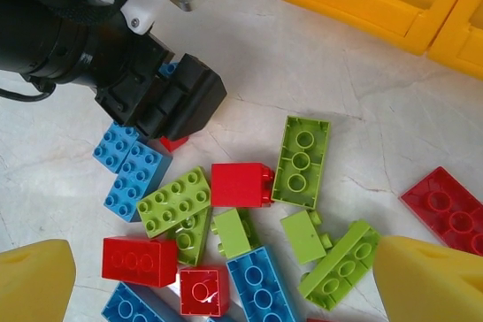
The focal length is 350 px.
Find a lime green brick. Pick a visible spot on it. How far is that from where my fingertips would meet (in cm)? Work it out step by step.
Where the fingertips would meet: at (222, 256), depth ≈ 9.3 cm
Lime green brick: at (304, 141), depth ≈ 26.2 cm
Forward = object depth - fingertip depth = 26.2 - 9.3 = 16.9 cm
Right of the fingertips ≈ 6.5 cm
Down from the fingertips ≈ -2.3 cm
Distance = sqrt(forward^2 + right^2 + down^2) = sqrt(16.9^2 + 6.5^2 + (-2.3)^2) = 18.3 cm
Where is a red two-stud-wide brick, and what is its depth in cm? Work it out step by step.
Position in the image: (141, 261)
Edge pixels: (138, 283), (141, 239)
Apparent size = sqrt((141 - 138)^2 + (283 - 239)^2) = 44 px
Actual size ≈ 3.3 cm
Distance = focal length * actual size / apparent size = 350 * 3.3 / 44 = 26.2 cm
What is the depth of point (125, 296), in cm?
27.5
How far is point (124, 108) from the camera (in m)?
0.231
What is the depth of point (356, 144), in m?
0.261
